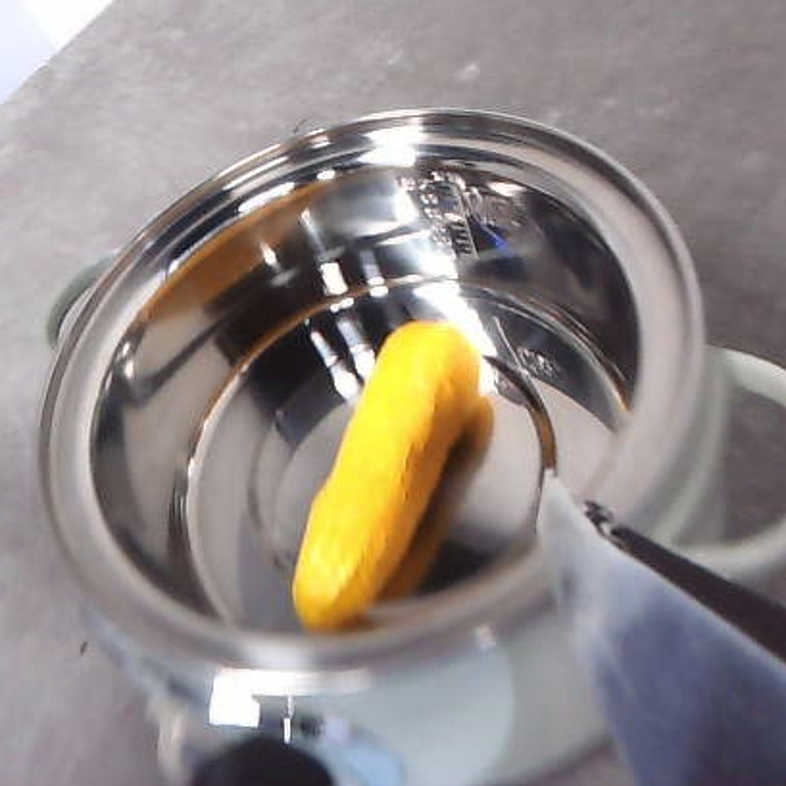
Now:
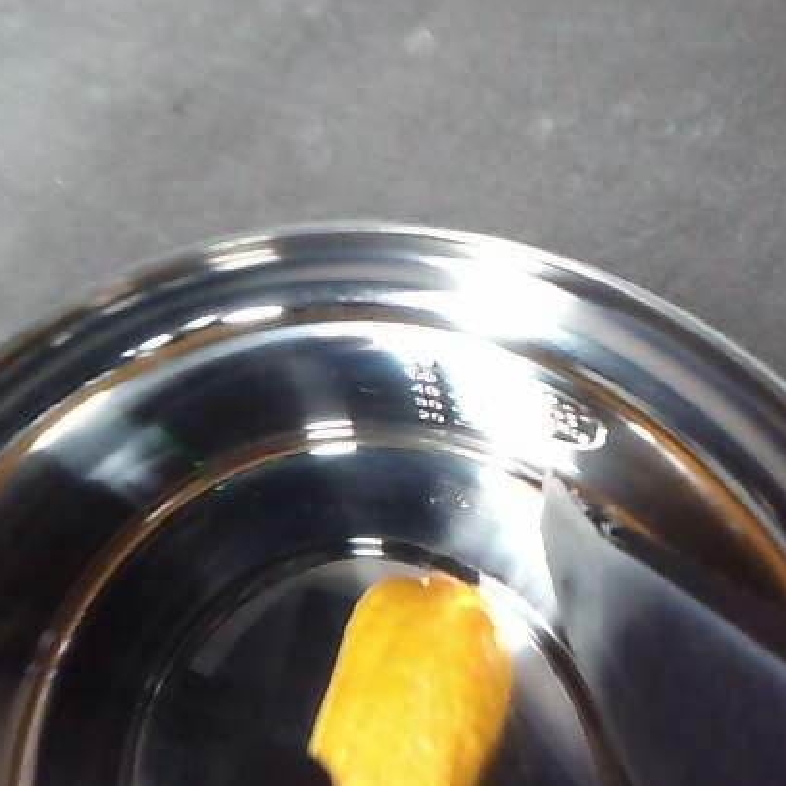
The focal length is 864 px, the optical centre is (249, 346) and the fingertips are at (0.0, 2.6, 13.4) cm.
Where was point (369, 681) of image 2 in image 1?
[392, 358]
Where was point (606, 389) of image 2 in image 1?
[494, 173]
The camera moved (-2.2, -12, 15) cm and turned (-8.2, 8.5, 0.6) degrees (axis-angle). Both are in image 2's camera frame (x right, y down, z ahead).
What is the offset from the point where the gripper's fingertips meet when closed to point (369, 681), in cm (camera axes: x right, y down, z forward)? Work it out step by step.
Same point in image 1: (392, 358)
Lens distortion: small
With the camera's turn undone = (392, 358) rotated by (8.2, -8.5, -0.6) degrees = (262, 233)
Shift in y = 233 - 681 = -448 px
Pixels from centre = 233 - 346 = -113 px
Depth = (focal length * move down - pixels from centre * move ahead) / shift = (864 * (-12) - (-113) * 15) / (-448) = (-10368 - (-1695)) / (-448) = -8673 / (-448) = 19.4 cm
Right of the camera = (x - centre x) * depth / focal length = (369 - 249) * 19.4 / 864 = 2.7 cm
Down from the camera = (y - centre y) * depth / focal length = (681 - 346) * 19.4 / 864 = 7.5 cm
Offset = (right, down, depth) - fingertips = (2.7, 7.5, 19.4) - (0.0, 2.6, 13.4) = (2.7, 4.9, 6.0) cm
Would closing now pinch that exact spot? no
